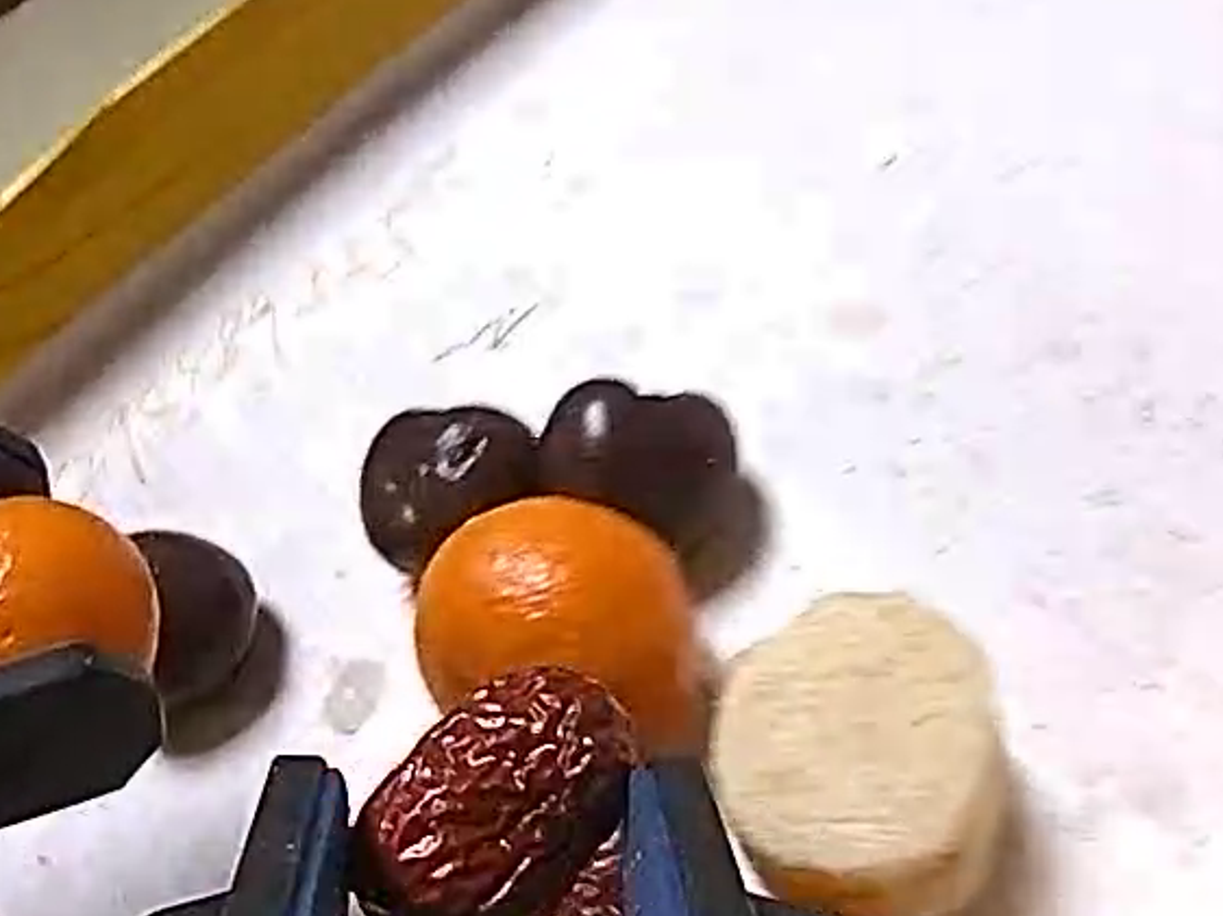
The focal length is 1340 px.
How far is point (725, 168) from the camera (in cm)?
23.0
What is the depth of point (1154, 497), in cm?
16.3
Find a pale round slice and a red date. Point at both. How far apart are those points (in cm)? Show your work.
Pale round slice: at (862, 766), depth ≈ 13.0 cm
Red date: at (486, 808), depth ≈ 11.5 cm
Difference across the image ≈ 3.9 cm
Depth difference = 13.0 − 11.5 = 1.5 cm
Straight-line distance = √(difference across the image² + depth difference²) = √(3.9² + 1.5²) = 4.2 cm
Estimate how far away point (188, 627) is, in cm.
18.8
